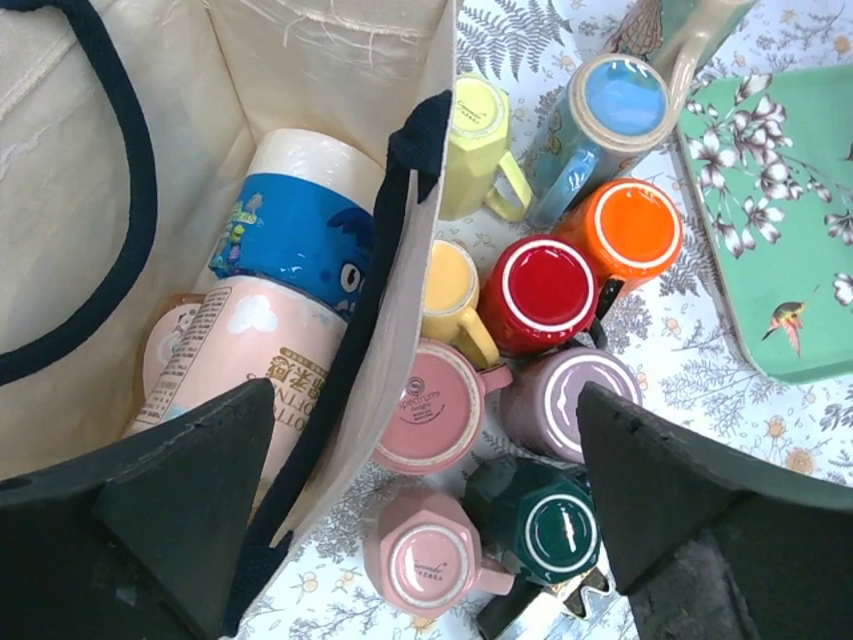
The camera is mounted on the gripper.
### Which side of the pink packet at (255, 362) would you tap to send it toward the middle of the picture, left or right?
left

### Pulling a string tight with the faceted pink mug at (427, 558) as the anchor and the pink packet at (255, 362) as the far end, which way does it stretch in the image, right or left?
left

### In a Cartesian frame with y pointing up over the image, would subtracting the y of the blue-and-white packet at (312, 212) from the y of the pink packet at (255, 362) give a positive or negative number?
negative

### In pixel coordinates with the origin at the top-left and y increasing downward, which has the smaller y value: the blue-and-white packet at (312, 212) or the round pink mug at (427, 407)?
the blue-and-white packet

